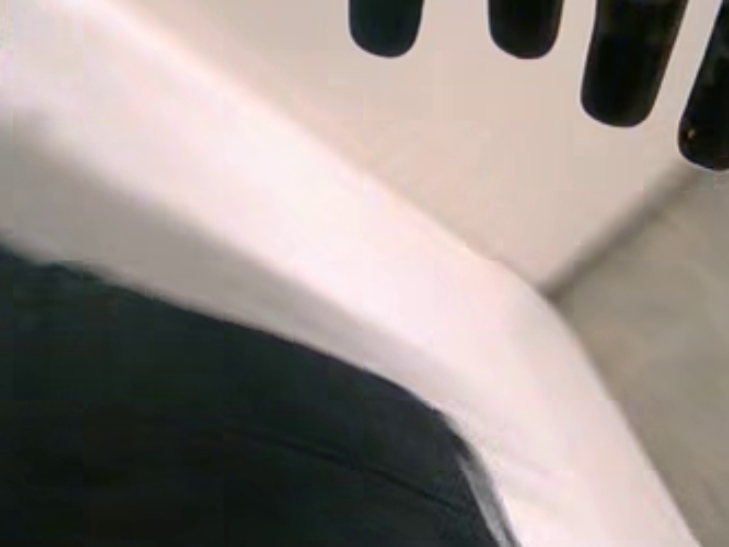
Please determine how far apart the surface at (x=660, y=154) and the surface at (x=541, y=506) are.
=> Approximately 45.5 cm
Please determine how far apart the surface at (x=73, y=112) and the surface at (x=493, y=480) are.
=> Approximately 29.0 cm
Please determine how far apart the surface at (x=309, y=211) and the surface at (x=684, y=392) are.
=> Approximately 39.4 cm
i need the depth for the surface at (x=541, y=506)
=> Approximately 49.2 cm
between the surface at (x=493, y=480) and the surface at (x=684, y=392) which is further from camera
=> The surface at (x=684, y=392)
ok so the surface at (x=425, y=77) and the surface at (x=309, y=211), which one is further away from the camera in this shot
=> The surface at (x=425, y=77)
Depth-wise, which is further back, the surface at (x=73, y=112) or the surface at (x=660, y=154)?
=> The surface at (x=660, y=154)
